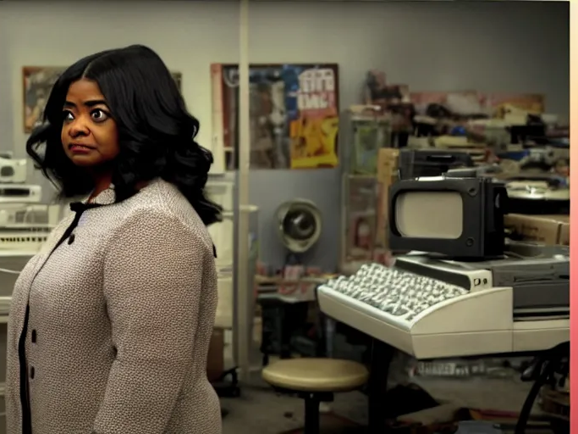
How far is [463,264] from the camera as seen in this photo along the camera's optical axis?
2.33 m

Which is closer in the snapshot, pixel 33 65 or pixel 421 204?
pixel 421 204

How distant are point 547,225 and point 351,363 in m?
0.82

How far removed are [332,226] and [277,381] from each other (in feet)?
2.69

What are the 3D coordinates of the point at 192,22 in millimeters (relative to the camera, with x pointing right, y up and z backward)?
(-388, 781, -3108)

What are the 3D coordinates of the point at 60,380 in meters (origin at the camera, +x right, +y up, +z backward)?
(-0.39, -0.27, -1.30)

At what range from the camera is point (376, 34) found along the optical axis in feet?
10.4

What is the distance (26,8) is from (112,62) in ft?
6.32

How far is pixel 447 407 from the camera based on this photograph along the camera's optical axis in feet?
9.97

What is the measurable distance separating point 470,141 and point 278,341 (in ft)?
3.73

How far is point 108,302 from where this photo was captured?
4.07ft

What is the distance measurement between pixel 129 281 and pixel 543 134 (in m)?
2.43

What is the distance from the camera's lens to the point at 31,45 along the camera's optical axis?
3057 mm

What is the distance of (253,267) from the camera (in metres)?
3.18

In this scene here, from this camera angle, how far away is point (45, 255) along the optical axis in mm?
1378

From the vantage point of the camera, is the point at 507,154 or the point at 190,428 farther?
the point at 507,154

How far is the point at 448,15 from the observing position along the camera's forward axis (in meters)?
3.17

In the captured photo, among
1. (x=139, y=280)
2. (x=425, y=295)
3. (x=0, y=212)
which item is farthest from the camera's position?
(x=0, y=212)

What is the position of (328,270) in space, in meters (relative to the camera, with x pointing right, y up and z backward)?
(0.17, -0.22, -3.21)

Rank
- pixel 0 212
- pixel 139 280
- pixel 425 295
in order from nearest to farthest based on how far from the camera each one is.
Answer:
pixel 139 280 < pixel 425 295 < pixel 0 212

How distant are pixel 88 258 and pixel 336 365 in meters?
1.63

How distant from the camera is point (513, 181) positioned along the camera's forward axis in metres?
3.02

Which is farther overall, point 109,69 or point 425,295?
point 425,295
